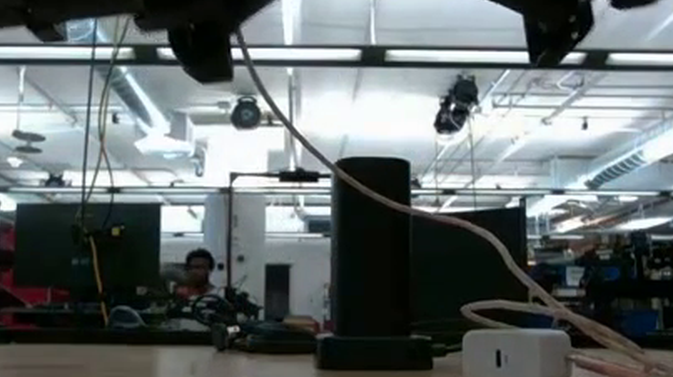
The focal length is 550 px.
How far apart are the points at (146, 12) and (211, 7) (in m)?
0.031
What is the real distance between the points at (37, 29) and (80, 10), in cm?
2.4
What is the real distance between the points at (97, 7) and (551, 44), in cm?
20.5
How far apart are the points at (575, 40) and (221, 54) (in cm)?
16.9
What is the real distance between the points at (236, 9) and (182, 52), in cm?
5.2
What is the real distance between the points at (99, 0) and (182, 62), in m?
0.079
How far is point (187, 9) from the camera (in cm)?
23.4
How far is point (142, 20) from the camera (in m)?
0.223
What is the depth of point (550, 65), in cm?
28.5
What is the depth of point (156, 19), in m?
0.223
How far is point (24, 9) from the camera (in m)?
0.203
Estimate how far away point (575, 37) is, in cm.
25.6
